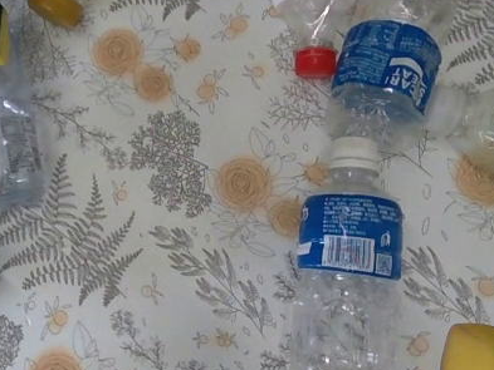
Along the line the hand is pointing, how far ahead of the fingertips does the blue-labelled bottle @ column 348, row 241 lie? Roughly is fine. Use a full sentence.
To be level with the blue-labelled bottle @ column 348, row 241, the gripper must still advance 17 cm.
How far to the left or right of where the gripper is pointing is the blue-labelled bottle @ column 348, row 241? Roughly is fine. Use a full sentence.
The left-right offset of the blue-labelled bottle @ column 348, row 241 with respect to the end effector is 9 cm to the right.
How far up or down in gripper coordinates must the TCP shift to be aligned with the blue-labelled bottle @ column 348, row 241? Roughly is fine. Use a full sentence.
The TCP, moving up or down in the gripper's own frame to center on the blue-labelled bottle @ column 348, row 241, needs to go 9 cm down.
